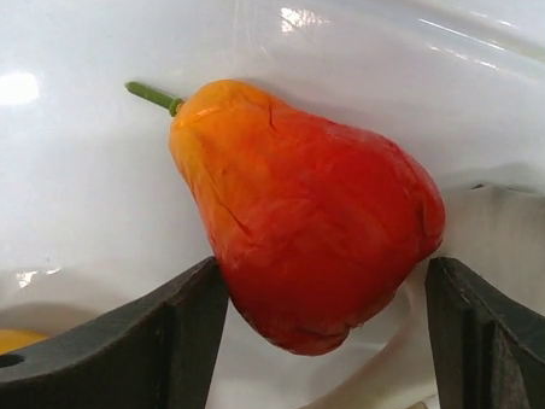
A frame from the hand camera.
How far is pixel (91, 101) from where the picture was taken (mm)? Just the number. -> 164
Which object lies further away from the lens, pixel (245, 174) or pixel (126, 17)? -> pixel (126, 17)
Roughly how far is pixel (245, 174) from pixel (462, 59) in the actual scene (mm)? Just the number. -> 70
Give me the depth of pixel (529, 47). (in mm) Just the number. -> 138
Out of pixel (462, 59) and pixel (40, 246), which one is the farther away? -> pixel (40, 246)
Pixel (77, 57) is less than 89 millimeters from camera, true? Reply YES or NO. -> NO
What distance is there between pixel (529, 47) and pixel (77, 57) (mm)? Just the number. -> 130
